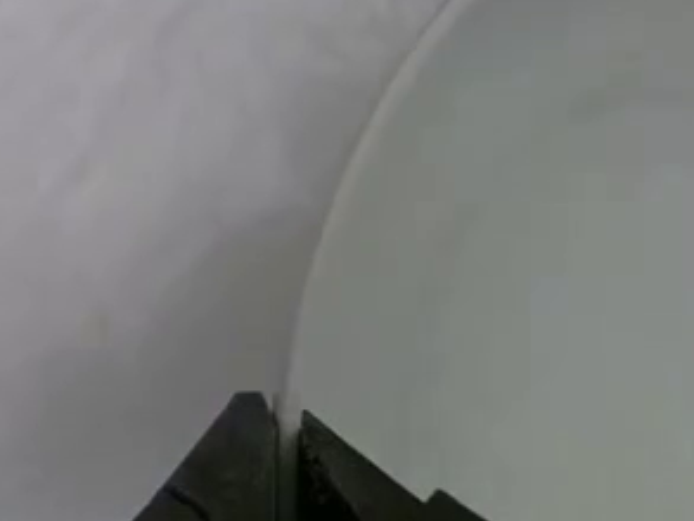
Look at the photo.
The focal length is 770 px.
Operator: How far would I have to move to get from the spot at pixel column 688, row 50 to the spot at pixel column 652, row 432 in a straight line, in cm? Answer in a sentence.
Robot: A straight line from the spot at pixel column 688, row 50 to the spot at pixel column 652, row 432 would be 7.0 cm long.
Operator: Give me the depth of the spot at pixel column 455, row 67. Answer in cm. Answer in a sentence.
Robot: Along the camera's viewing axis, the spot at pixel column 455, row 67 is 12.5 cm out.
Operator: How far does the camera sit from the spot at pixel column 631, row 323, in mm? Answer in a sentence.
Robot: Looking through the camera, the spot at pixel column 631, row 323 is about 154 mm away.
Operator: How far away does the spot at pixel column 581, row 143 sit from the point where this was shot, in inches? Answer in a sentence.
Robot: The estimated depth of the spot at pixel column 581, row 143 from the camera is 5.7 in.
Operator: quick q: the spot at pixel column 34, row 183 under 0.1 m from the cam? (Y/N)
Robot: N
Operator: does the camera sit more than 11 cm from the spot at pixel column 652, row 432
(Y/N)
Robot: Y
